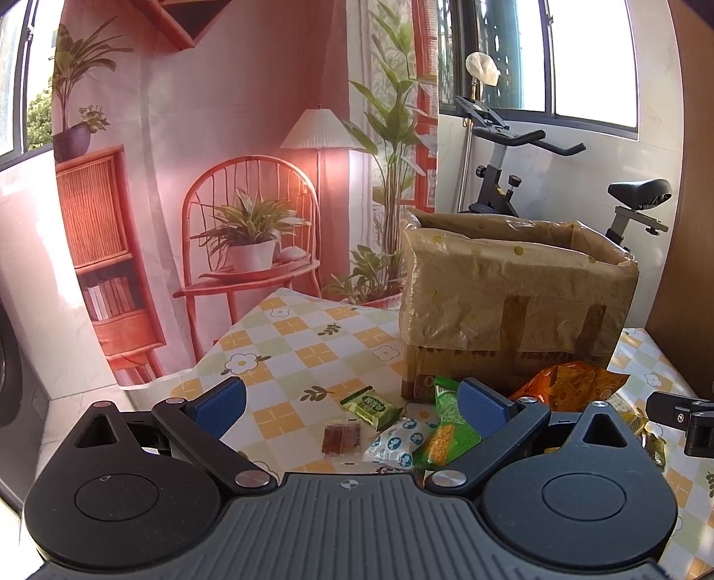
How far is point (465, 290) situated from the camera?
34.6cm

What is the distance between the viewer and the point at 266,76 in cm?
72.4

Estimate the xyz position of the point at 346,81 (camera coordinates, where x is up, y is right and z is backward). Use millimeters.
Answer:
(659, -19, -840)

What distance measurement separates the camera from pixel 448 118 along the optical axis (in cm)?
144.9

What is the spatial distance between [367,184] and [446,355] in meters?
0.79

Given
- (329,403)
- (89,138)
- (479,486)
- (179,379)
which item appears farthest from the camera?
(179,379)

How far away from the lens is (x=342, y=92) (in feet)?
2.79

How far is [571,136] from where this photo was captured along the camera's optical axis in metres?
1.06

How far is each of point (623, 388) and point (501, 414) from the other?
0.51 meters

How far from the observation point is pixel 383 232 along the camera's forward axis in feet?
3.76

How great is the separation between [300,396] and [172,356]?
653 mm

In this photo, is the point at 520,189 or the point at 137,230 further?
the point at 520,189

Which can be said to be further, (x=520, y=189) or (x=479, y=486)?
(x=520, y=189)

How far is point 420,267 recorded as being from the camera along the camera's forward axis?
0.35m

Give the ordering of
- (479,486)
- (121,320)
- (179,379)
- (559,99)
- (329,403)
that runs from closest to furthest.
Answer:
(479,486) < (329,403) < (121,320) < (179,379) < (559,99)

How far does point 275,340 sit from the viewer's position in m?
0.58

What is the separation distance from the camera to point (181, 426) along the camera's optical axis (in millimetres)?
78

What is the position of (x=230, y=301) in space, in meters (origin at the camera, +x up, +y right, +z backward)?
(0.002, -0.363, -0.949)

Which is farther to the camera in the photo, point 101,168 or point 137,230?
point 137,230

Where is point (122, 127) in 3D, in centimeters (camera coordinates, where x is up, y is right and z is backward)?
(43.0, -56.4, -59.1)

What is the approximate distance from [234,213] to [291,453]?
693mm

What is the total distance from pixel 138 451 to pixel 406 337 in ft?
1.16

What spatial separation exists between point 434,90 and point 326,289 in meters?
0.82
